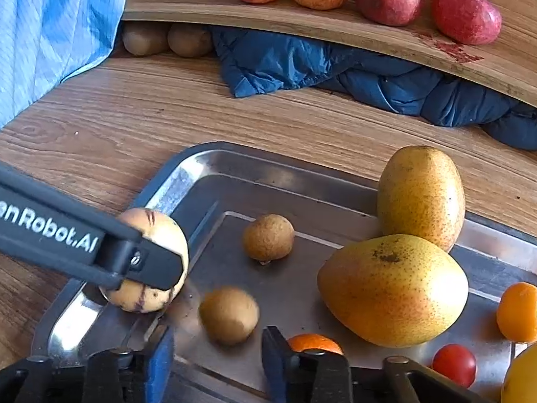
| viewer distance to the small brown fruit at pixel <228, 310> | 18.2 centimeters |
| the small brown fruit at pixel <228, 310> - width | 2.9 centimeters |
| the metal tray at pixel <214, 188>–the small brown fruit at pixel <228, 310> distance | 10.5 centimeters |
